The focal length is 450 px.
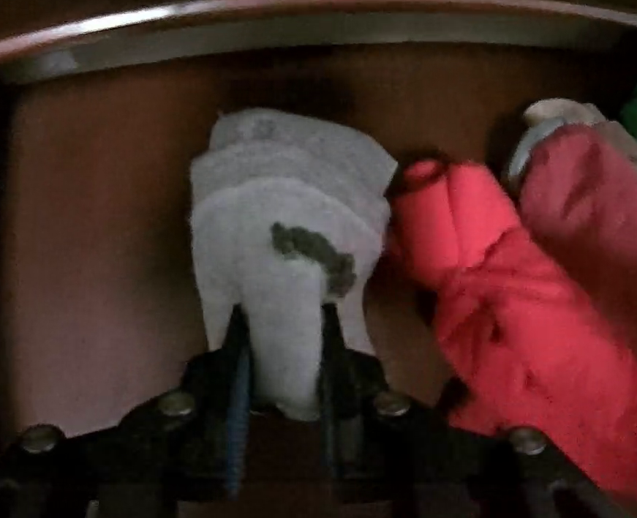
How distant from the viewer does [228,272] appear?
4.46 inches

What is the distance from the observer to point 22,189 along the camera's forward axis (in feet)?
0.56

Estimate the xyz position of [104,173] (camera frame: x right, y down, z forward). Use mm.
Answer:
(-95, -37, 180)

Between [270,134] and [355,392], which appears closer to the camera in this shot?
[355,392]

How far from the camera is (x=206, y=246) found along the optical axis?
0.12 metres

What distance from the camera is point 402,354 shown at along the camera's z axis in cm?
18.1

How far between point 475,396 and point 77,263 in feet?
0.55

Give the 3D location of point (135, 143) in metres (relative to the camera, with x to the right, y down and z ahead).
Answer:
(-0.083, -0.051, 0.185)

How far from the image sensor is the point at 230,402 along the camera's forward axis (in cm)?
8.6

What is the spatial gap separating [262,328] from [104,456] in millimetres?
49

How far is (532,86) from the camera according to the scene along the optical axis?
223 mm

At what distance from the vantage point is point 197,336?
0.559ft

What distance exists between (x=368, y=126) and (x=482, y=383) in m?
0.13

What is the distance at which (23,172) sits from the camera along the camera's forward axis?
0.567ft

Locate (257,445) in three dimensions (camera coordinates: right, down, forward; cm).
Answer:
(-2.3, 7.5, 16.6)

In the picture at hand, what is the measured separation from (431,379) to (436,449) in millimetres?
110

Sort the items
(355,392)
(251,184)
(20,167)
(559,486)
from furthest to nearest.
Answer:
(20,167), (251,184), (355,392), (559,486)

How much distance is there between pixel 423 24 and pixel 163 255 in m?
0.18

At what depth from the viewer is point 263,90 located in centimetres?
20.0

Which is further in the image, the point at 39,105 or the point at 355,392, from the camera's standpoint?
the point at 39,105

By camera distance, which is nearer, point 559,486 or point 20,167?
point 559,486

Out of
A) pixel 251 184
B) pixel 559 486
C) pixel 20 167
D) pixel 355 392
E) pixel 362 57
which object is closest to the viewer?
pixel 559 486

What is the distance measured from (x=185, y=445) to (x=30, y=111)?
190mm
